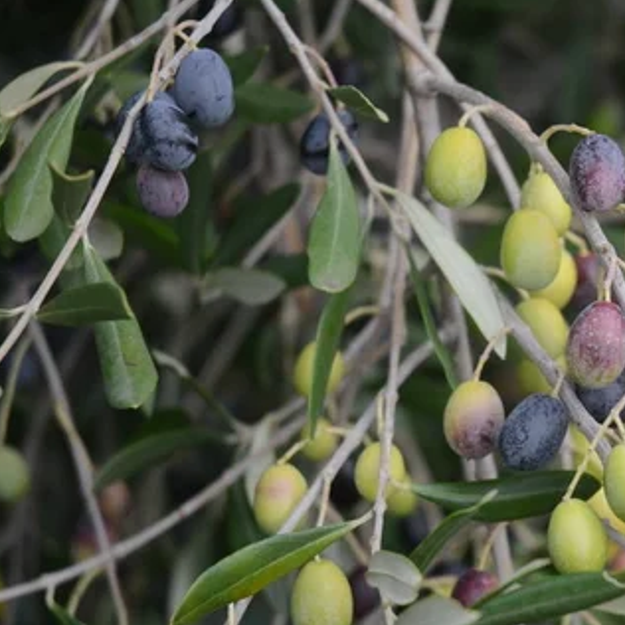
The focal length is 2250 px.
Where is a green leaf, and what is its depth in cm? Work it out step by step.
Position in the image: (256, 570)
Endpoints: (171, 618), (364, 517)
Span in the image = √((364 − 171)² + (618 − 517)²) = 218 px
Actual span ≈ 5.0 cm
Distance = focal length × actual span / span in the image = 2250 × 5.0 / 218 = 51.6 cm
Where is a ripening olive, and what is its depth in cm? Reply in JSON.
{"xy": [321, 604], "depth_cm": 52.6}
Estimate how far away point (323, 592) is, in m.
0.53
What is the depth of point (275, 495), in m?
0.56
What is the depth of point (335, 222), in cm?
55.2
